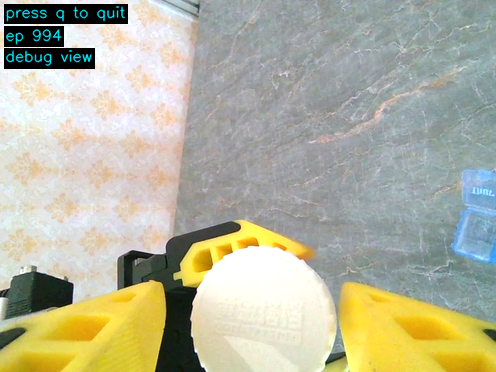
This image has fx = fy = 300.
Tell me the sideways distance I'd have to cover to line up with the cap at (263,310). right by 0.3 centimeters
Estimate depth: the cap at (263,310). 8.5 centimeters
